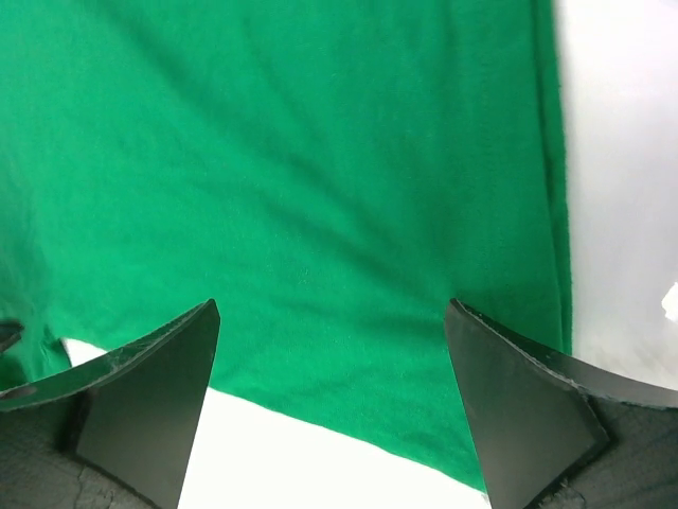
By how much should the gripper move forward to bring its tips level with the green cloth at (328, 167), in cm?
5.4 cm.
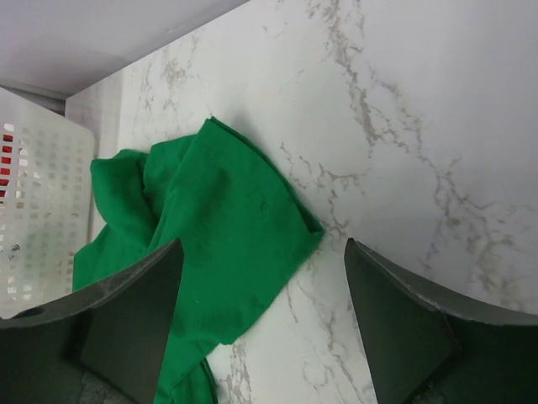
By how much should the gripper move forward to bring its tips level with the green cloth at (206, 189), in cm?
5.5 cm.
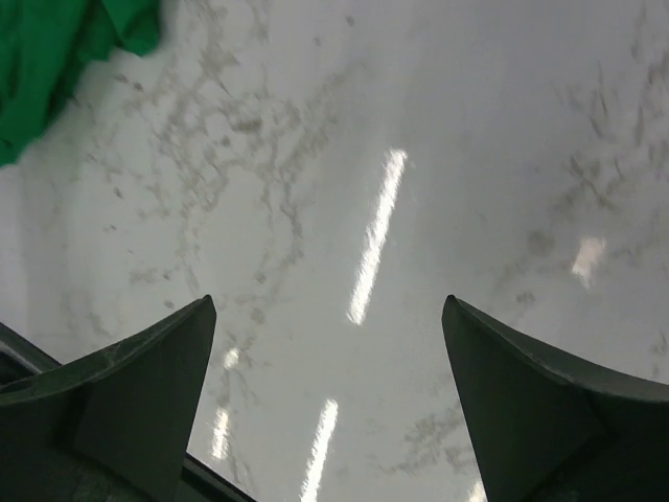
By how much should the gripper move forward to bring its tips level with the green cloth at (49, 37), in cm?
21.6 cm.
